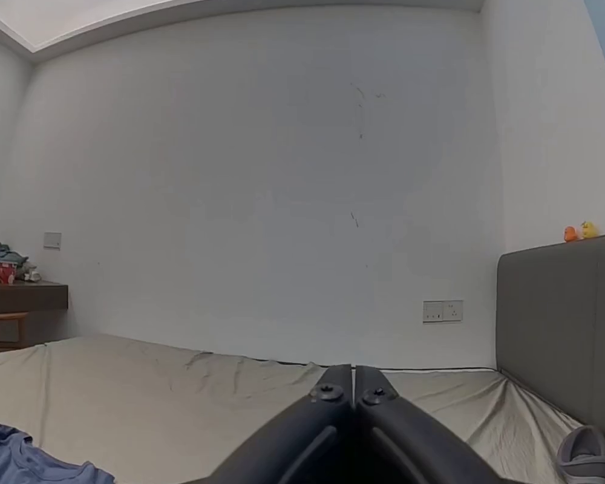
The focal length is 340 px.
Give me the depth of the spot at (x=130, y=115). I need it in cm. 185.3 centimeters
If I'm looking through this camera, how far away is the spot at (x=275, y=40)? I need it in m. 1.746 meters
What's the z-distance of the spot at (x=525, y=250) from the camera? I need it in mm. 1070 millimeters
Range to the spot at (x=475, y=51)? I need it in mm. 1492 millimeters
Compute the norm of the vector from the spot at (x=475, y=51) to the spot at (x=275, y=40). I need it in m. 1.125 meters
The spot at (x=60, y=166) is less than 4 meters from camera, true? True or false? true
